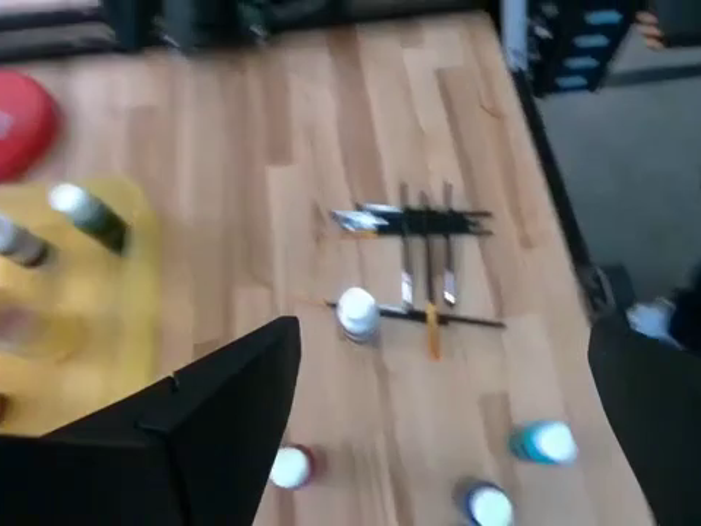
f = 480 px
Project the fingertip-to-round white cap located at [555, 444] vector onto the approach axis: how long is it? In metres, please. Answer: 0.193 meters or so.
How far vertically does the round white cap located at [555, 444] sit from the gripper's forward line, in the gripper's own frame? In metres, please. Answer: That's 0.192 meters down, gripper frame.
Would the gripper have to move left or right to meet the round white cap located at [555, 444]? Answer: right
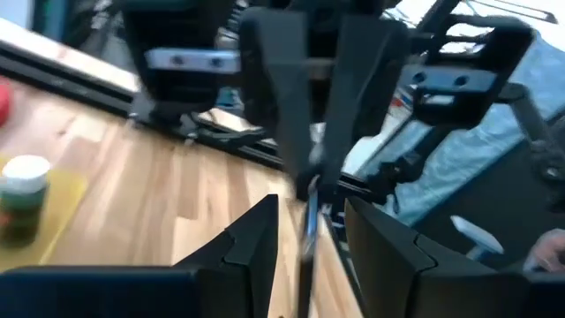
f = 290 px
Project the fingertip-to-green bottle vector onto the approach axis: how long is it? In metres, please. Answer: 0.128 meters or so.
Would the gripper have to move left or right to meet the green bottle? Answer: left
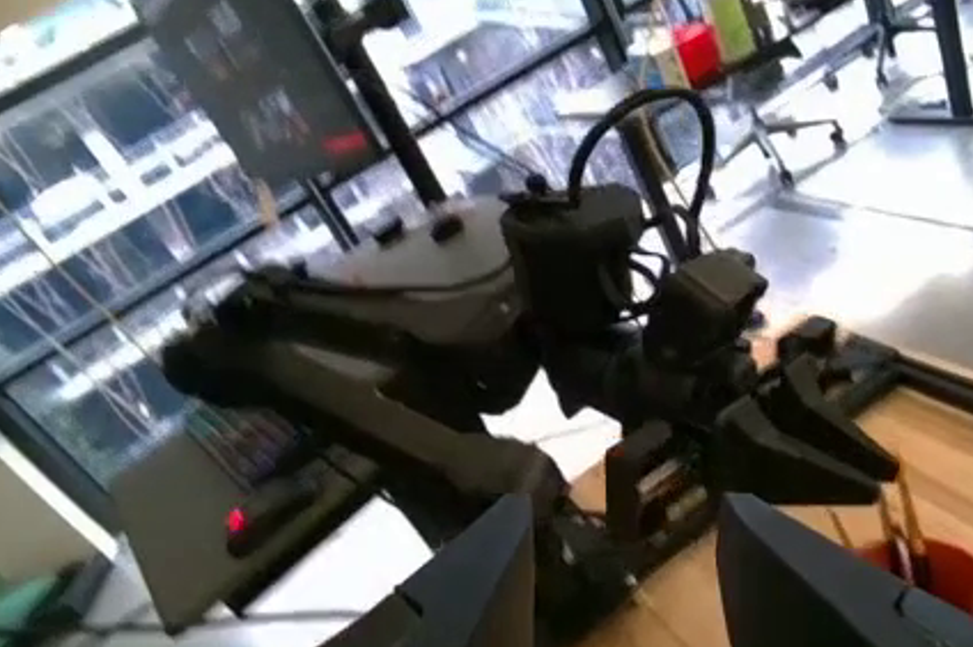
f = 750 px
Project the fingertip-to-red cup located at [967, 586] vector onto the approach axis: how long is it? In metres, please. Answer: 0.221 meters or so.
Would the gripper have to move left or right to meet the red cup located at [967, 586]? Answer: right
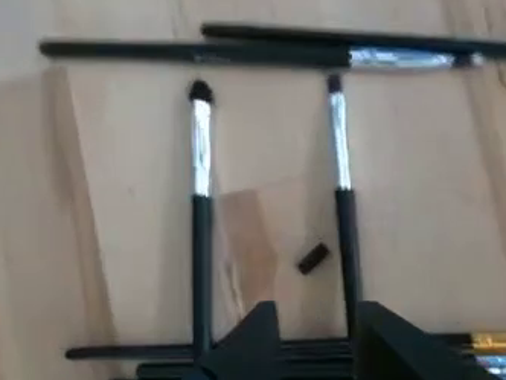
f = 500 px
Project the fingertip-to-thin paintbrush located at [261, 34] vector onto the approach axis: how long is it? In metres, please. Answer: 0.073 meters or so.
Would the gripper have to move left or right to meet the thin paintbrush located at [261, 34]? Answer: left
